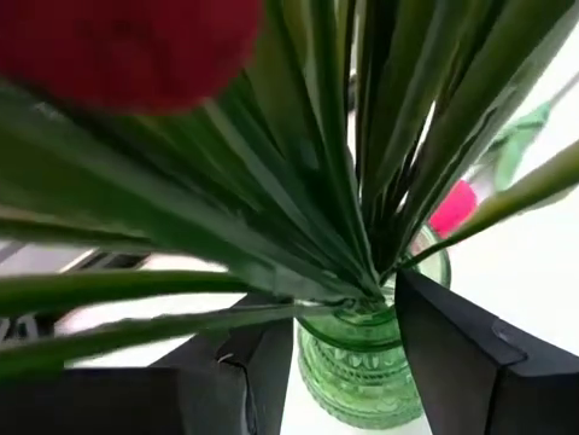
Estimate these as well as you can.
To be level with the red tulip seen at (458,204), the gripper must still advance 0.136 metres.
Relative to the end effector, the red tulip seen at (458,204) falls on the right.
